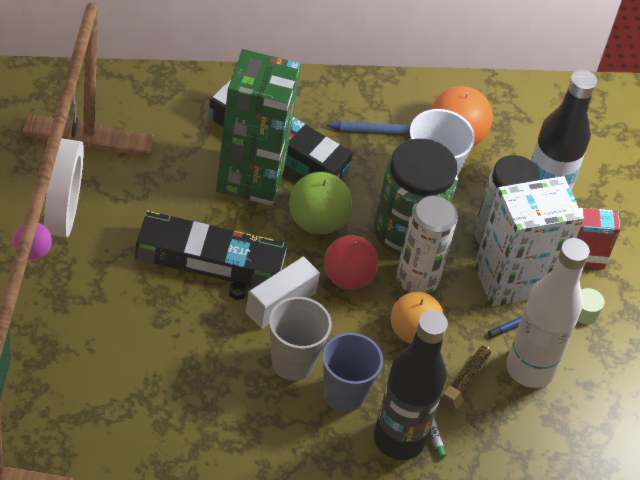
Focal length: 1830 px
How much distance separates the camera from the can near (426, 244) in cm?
211 cm.
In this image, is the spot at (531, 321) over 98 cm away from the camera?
Yes.
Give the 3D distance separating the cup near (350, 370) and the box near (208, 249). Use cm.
22 cm.
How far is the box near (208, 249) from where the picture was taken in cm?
216 cm.
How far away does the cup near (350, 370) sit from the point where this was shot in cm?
210 cm.
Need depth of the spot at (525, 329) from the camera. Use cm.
207 cm.
